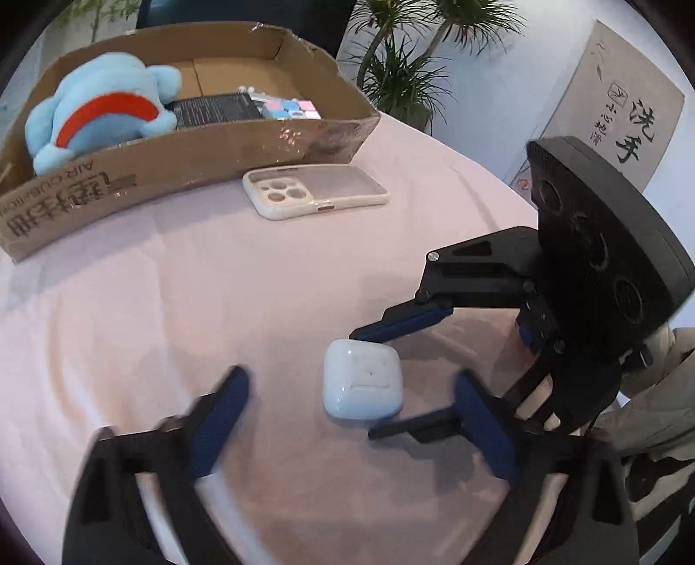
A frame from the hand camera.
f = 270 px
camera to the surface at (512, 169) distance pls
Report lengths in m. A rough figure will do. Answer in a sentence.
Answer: The z-distance from the camera to the surface at (512, 169) is 1.54 meters.
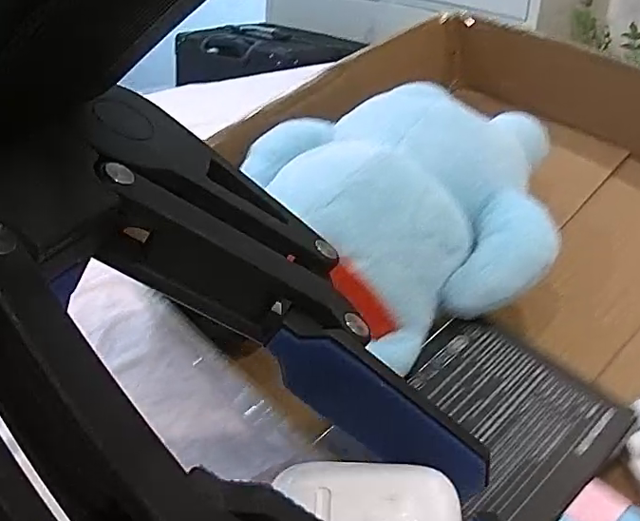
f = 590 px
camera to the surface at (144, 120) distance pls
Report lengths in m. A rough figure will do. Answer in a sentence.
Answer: The z-distance from the camera to the surface at (144, 120) is 0.14 meters.
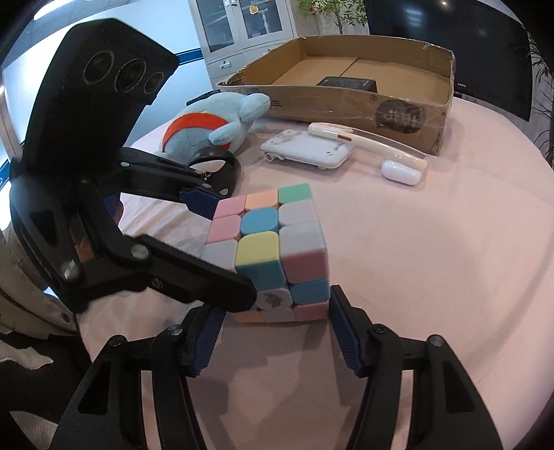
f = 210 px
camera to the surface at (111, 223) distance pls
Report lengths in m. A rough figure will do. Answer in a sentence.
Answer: The z-distance from the camera to the surface at (111, 223) is 0.06 meters.
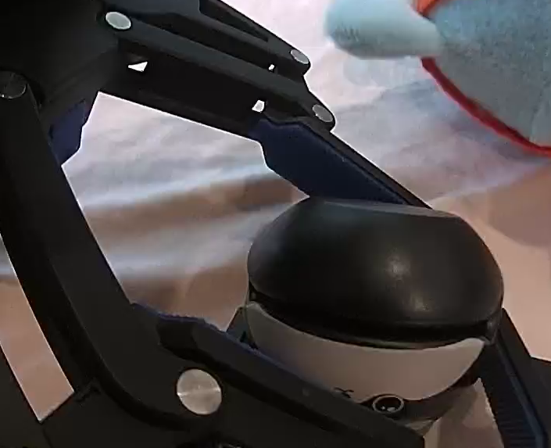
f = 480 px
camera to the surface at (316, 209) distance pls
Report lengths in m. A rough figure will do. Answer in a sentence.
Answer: The z-distance from the camera to the surface at (316, 209) is 0.10 meters.
